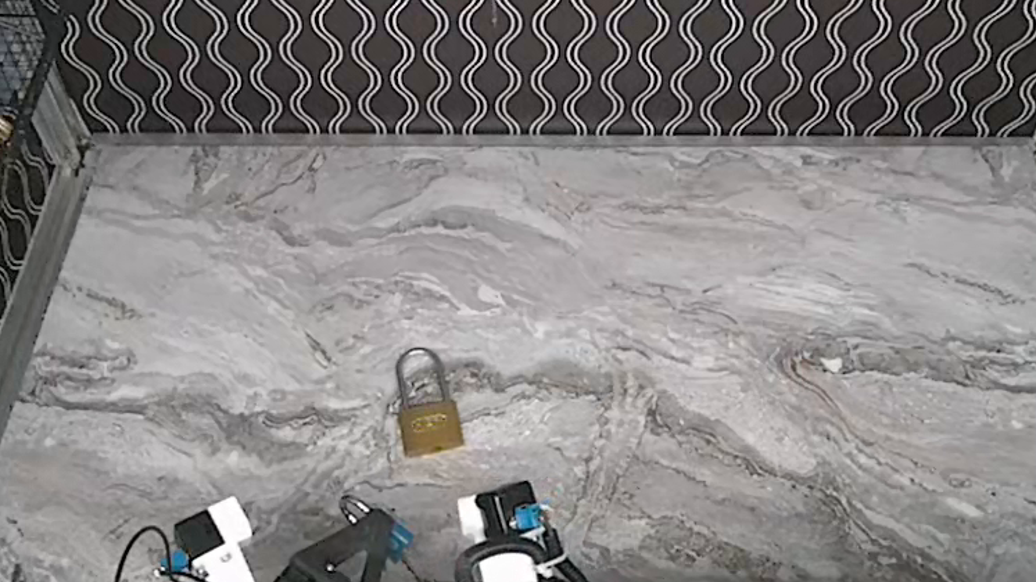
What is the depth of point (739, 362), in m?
1.043
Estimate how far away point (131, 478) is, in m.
0.959
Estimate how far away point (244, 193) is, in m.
1.187
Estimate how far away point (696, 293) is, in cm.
109.5
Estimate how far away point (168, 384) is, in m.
1.027
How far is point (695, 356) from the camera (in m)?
1.050
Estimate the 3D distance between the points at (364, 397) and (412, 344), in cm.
7.6
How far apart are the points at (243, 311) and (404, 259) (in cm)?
17.7
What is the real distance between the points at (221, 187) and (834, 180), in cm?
70.8
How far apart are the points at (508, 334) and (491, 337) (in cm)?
1.8
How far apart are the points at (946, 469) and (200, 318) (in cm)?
75.1
